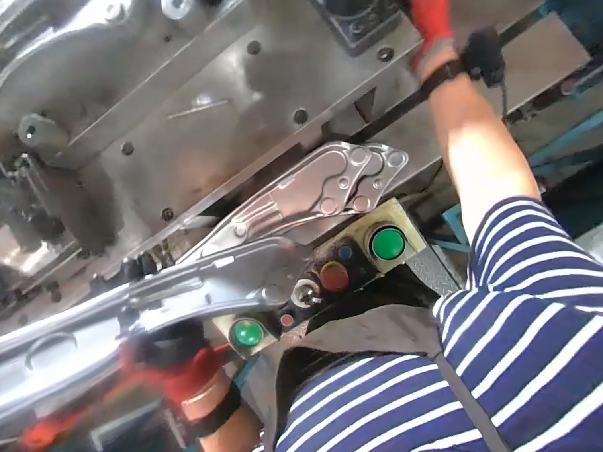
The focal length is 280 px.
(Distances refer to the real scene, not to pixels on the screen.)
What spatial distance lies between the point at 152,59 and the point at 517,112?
2.575 feet

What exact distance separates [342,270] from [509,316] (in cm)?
42.6

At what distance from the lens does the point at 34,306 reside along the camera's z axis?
48.1cm

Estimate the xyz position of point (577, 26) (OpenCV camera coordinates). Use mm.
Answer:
(1166, -841, 1200)

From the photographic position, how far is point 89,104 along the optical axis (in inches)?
15.54

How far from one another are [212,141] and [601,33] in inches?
63.42

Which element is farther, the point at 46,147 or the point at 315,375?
the point at 46,147

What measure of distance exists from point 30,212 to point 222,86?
0.305m

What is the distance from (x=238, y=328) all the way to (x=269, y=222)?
34.1 centimetres

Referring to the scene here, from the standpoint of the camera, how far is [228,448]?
37.3 cm

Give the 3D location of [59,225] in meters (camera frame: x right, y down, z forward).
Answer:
(-0.338, -0.001, 0.396)

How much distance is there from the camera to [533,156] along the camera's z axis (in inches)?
50.46

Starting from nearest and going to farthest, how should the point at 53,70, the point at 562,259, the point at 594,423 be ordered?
the point at 594,423 → the point at 562,259 → the point at 53,70

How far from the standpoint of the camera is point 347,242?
2.064 ft

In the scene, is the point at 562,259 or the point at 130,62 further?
the point at 130,62

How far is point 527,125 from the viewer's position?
1274 mm

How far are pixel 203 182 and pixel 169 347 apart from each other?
8.91 inches

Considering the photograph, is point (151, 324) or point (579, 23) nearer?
point (151, 324)

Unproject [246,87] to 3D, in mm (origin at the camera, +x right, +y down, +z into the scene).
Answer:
(-79, -197, 405)

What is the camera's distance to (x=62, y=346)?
31.8 centimetres

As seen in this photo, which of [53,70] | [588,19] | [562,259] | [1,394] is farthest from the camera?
[588,19]

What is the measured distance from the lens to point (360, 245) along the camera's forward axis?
62.2cm

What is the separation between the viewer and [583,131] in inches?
41.90
